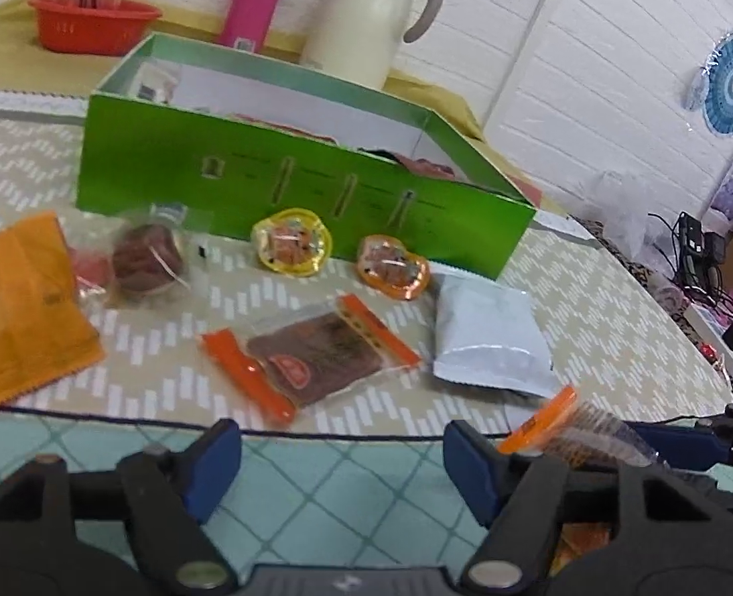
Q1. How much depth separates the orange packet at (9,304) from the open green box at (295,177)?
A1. Approximately 123 millimeters.

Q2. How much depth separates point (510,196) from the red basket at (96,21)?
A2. Approximately 109 millimeters.

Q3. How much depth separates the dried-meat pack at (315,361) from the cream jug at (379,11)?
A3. Approximately 389 millimeters.

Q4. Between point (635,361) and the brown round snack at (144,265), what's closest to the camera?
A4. The brown round snack at (144,265).

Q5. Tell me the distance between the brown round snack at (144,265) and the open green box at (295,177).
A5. Approximately 100 millimeters.

